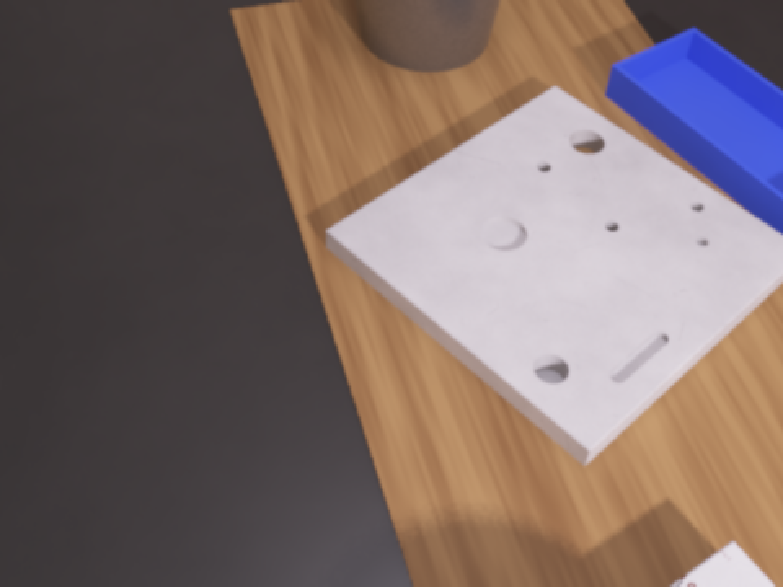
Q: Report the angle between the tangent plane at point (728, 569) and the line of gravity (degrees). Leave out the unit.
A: 90
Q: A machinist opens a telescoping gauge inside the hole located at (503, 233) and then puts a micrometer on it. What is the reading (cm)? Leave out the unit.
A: 2
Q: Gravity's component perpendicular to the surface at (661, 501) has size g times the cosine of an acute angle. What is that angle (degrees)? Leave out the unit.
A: 0
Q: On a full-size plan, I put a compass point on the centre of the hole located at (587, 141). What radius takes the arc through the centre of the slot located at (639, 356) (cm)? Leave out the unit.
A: 12
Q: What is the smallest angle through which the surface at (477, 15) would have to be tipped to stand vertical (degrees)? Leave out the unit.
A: 7
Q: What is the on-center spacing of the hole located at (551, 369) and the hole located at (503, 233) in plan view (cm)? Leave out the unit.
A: 7
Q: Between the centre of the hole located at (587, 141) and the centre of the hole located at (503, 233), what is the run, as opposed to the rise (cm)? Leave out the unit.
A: 7
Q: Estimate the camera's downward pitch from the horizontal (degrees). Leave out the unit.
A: 50
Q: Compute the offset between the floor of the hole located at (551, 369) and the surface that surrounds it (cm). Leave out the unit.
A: 1
